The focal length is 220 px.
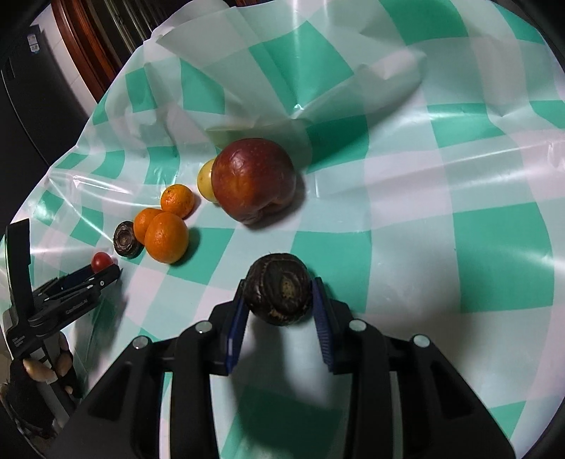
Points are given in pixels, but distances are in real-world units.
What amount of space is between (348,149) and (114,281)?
0.954 ft

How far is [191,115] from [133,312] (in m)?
0.193

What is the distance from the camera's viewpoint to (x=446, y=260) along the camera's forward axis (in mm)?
88

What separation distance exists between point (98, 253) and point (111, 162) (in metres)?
0.149

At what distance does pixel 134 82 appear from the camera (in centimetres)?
15.8

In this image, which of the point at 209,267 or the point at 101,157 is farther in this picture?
the point at 101,157

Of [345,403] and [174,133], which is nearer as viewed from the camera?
[345,403]

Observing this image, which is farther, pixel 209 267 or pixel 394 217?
pixel 209 267

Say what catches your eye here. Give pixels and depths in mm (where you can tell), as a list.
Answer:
- black cabinet [31, 106]
- apple [254, 179]: 138 mm
- tomato [101, 261]: 190 mm

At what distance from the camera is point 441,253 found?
9.1cm

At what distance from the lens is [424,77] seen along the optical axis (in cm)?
10.7

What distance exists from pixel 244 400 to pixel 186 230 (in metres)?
0.142

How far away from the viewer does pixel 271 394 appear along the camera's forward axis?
0.093 metres

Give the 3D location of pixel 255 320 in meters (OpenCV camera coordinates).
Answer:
(-0.016, 0.055, 0.126)

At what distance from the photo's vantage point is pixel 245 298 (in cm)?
9.8

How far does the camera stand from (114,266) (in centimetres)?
19.4

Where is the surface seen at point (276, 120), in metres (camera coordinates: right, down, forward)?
(-0.004, -0.077, 0.137)

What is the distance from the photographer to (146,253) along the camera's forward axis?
8.24 inches
